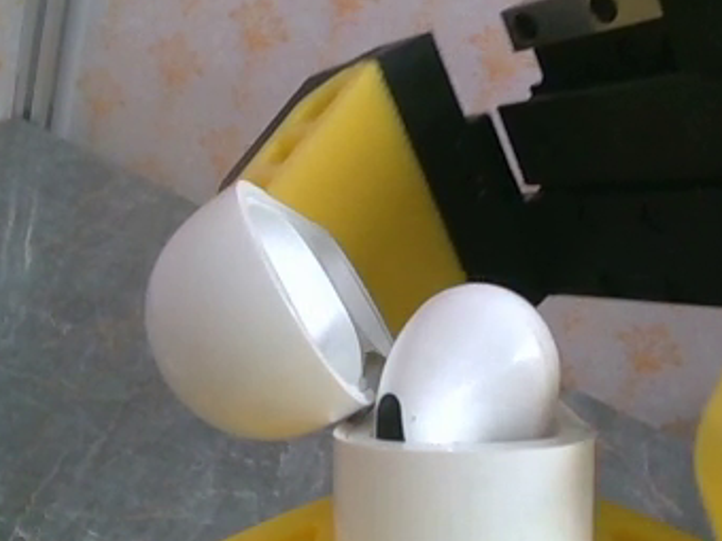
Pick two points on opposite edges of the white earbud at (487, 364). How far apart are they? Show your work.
True size ≈ 1.4 cm
Edges: (385, 364), (559, 364)
Size in pixels = 559 - 385 = 174 px
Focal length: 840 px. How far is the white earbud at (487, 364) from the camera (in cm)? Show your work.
Depth = focal length * true size / size in pixels = 840 * 1.4 / 174 = 6.8 cm
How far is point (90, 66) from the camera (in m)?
0.80
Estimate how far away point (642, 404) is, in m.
0.73
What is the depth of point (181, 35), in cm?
76.0
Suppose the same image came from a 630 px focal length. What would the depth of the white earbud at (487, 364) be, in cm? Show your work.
Depth = focal length * true size / size in pixels = 630 * 1.4 / 174 = 5.1 cm
